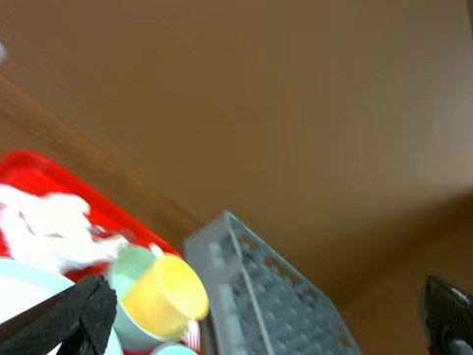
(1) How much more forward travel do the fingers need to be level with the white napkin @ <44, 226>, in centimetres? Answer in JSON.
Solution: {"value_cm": 20.1}
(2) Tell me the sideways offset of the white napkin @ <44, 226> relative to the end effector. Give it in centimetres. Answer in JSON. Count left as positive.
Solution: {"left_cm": 23.1}
